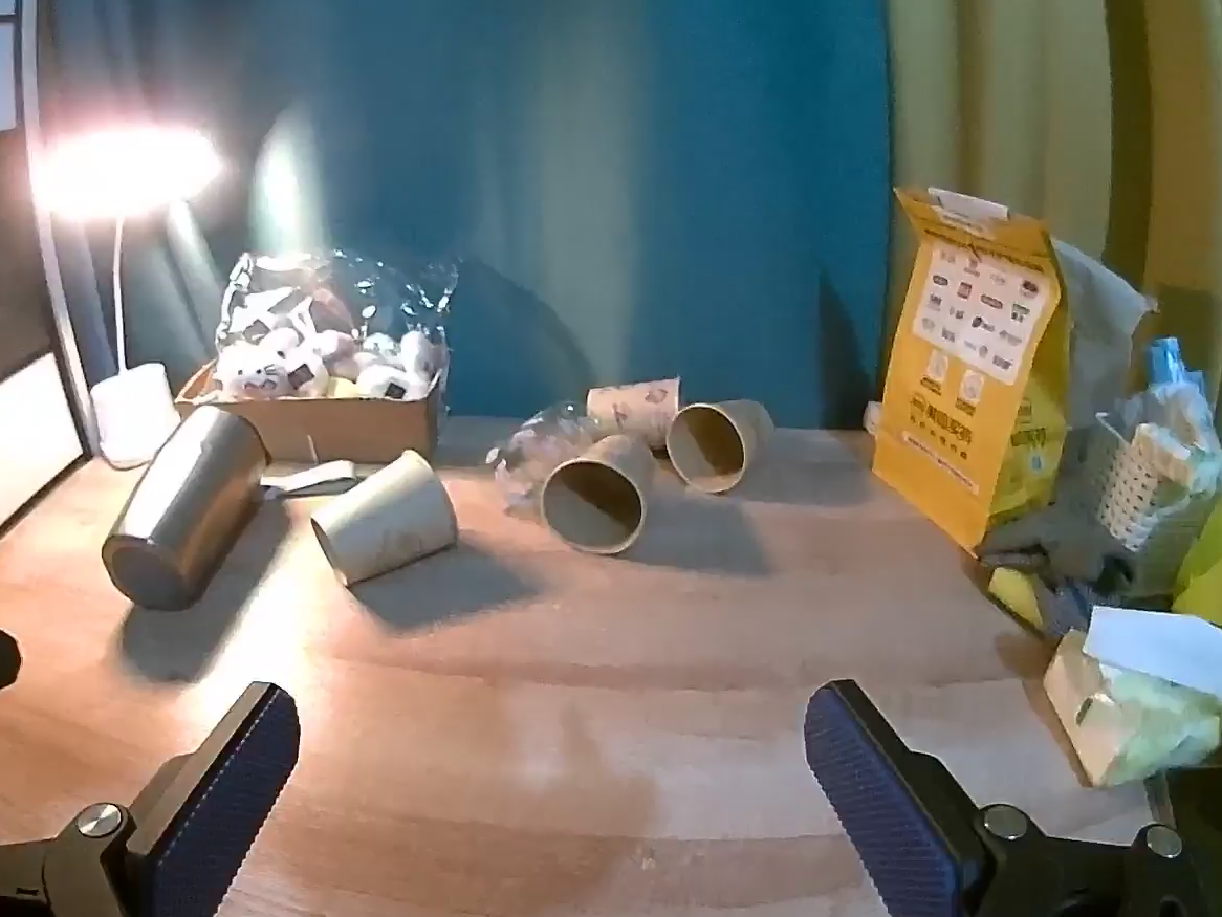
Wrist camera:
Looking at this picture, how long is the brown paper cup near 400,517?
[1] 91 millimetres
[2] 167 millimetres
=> 1
